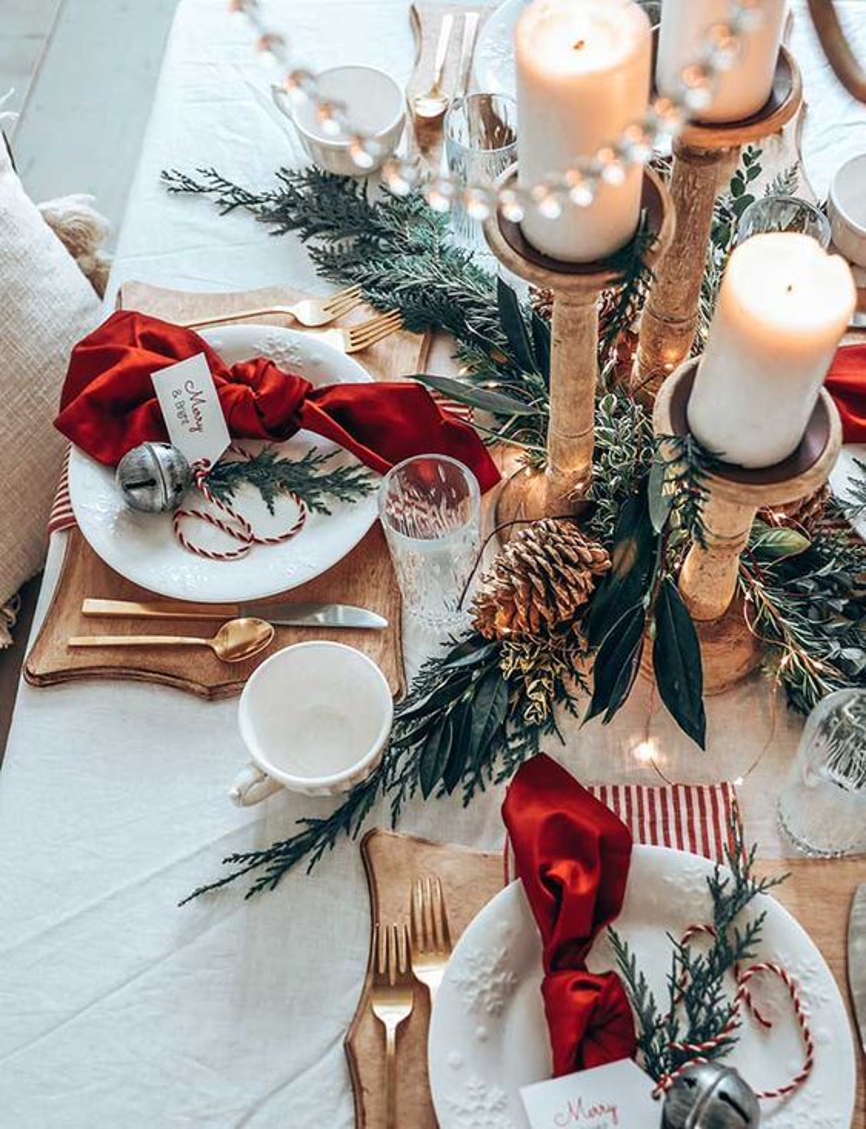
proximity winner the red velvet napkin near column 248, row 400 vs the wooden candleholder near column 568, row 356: the wooden candleholder
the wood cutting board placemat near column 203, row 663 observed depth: 1.33 meters
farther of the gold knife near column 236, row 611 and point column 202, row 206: point column 202, row 206
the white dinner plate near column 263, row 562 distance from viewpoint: 1.36 meters
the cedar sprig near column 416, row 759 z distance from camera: 1.28 meters
